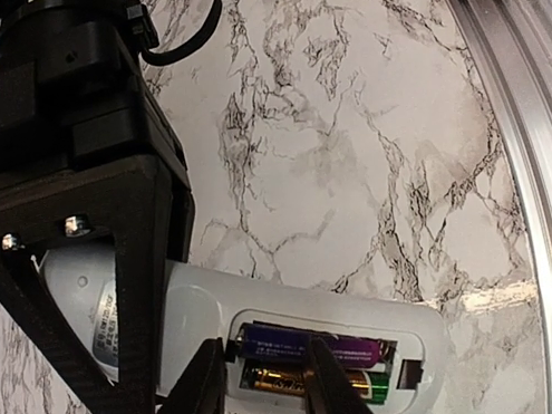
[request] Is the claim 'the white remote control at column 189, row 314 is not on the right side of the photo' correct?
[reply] yes
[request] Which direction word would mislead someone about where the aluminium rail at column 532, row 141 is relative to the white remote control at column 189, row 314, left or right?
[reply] left
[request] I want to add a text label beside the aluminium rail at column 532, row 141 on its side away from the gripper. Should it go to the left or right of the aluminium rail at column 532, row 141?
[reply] right
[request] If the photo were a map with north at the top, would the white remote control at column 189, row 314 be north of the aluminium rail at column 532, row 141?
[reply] no
